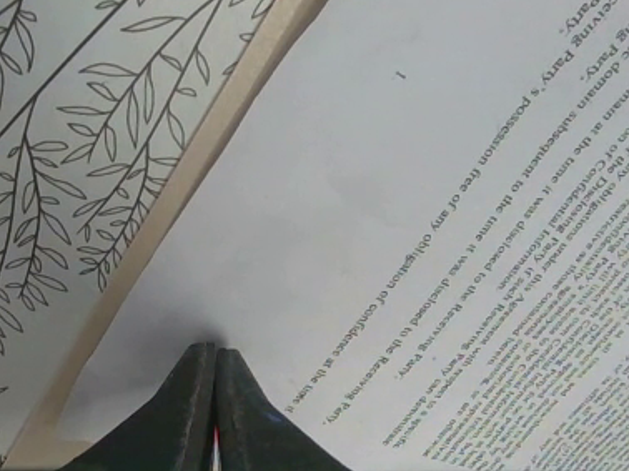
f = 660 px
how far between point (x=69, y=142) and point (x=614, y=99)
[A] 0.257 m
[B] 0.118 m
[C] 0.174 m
B
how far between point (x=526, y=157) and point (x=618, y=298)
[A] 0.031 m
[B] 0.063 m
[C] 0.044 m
B
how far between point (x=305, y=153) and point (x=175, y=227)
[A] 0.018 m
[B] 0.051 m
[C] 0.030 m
C
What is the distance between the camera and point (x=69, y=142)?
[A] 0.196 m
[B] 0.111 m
B
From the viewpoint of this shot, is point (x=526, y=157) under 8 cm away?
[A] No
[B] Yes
A
